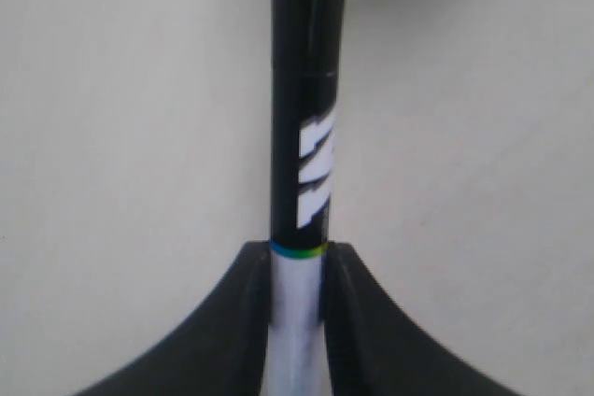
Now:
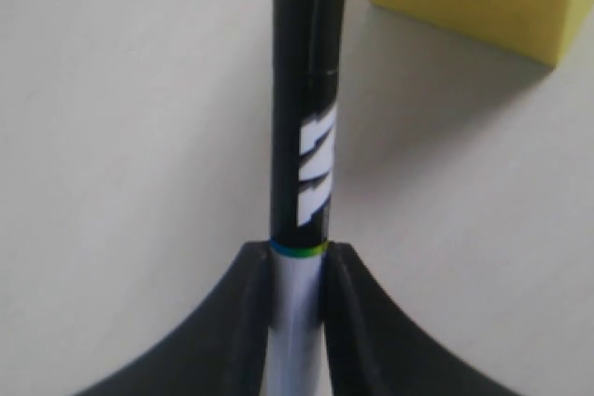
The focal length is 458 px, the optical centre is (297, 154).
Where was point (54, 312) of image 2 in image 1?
[136, 172]
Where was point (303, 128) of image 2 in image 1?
moved
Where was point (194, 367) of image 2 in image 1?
on the gripper
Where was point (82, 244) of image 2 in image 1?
[145, 105]
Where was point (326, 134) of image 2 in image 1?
moved
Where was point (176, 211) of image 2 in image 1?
[219, 52]
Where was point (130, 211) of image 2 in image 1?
[178, 63]
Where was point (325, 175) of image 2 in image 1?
moved
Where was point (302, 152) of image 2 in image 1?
moved
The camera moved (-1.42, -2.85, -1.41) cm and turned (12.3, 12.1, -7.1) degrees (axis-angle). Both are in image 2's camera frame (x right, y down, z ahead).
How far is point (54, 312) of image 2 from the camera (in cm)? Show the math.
In image 1: (136, 172)
Lens distortion: small
Without the rotation = (136, 172) rotated by (-12.3, -12.1, 7.1) degrees = (2, 251)
Disparity in y = 251 − 312 = -61 px
Pixels from centre = 251 − 154 = 97 px
Depth = (focal length × move down − pixels from centre × move ahead) / disparity = (458 × (-2.85) − 97 × (-1.41)) / (-61) = (-1305.3 − (-136.77)) / (-61) = -1168.53 / (-61) = 19.2 cm
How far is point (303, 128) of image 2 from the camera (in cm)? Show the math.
In image 1: it moved, so can't triangulate
Depth ≈ 9.0 cm
